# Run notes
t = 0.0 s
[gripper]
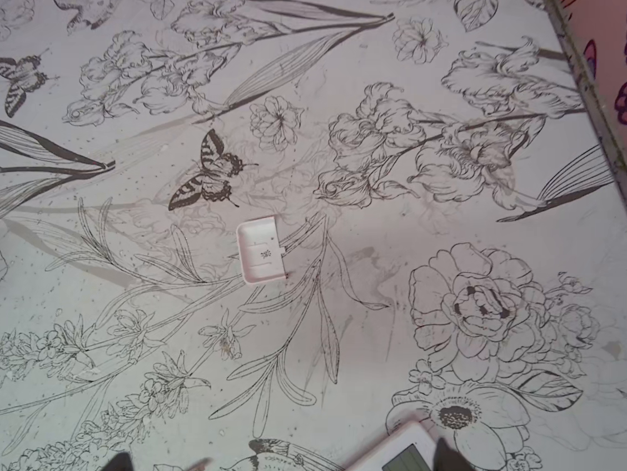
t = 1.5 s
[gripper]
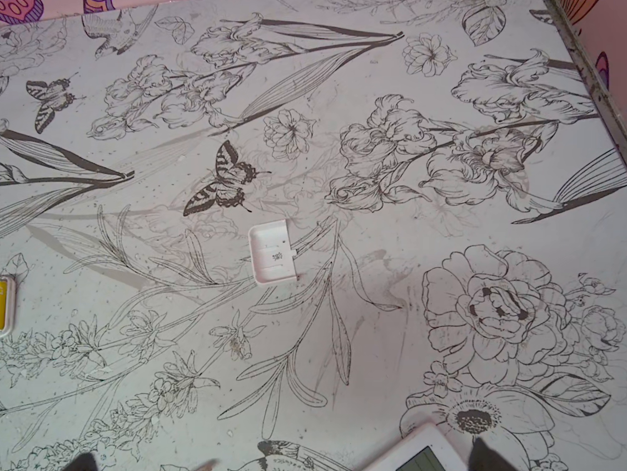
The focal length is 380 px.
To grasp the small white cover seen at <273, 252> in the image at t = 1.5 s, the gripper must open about 3.7 cm.
